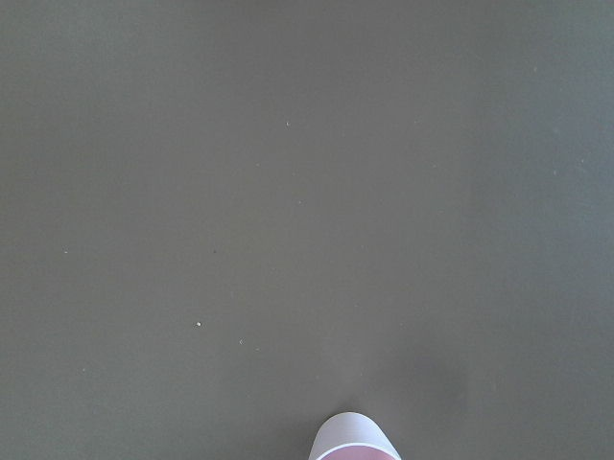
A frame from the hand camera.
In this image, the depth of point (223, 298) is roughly 36.4 centimetres.
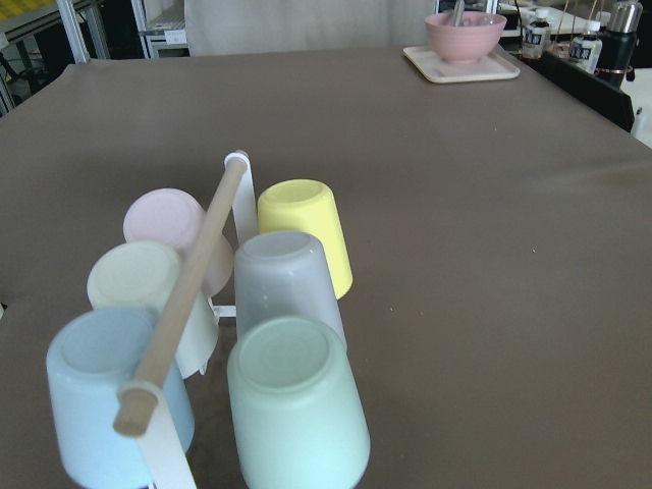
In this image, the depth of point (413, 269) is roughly 52.6 centimetres.
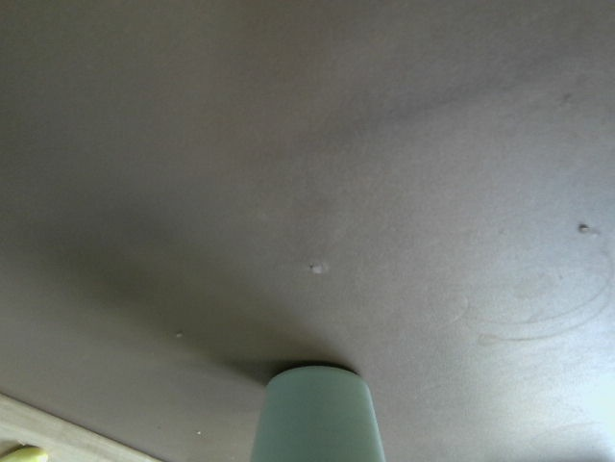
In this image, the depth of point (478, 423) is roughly 29.1 centimetres.
